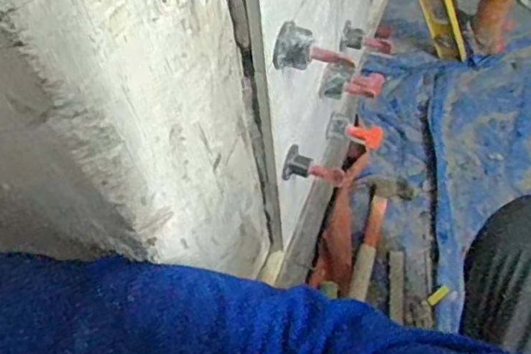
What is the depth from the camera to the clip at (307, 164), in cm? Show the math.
Edges: (286, 154), (341, 184)
Actual span across the view ≈ 5.3 cm
Span in the image = √((341 − 286)² + (184 − 154)²) = 63 px
Focal length ≈ 570 px
Depth = focal length × actual span ÷ span in the image = 570 × 5.3 ÷ 63 = 48.0 cm
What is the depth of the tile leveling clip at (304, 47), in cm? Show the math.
Edges: (272, 61), (354, 63)
Actual span across the view ≈ 5.3 cm
Span in the image = √((354 − 272)² + (63 − 61)²) = 82 px
Depth = focal length × actual span ÷ span in the image = 570 × 5.3 ÷ 82 = 36.8 cm
